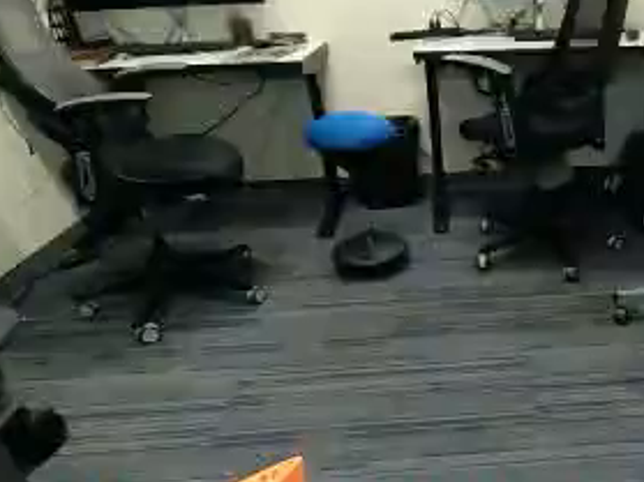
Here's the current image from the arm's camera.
* **the spot at pixel (98, 317) depth from viewpoint (metres):** 2.38
* **the spot at pixel (116, 28) depth value (metres):** 3.15
* **nearer to lens (the spot at pixel (594, 289) / the spot at pixel (227, 127)):** spot at pixel (594, 289)
* **the spot at pixel (439, 187) z distance from camera (metres):** 2.80
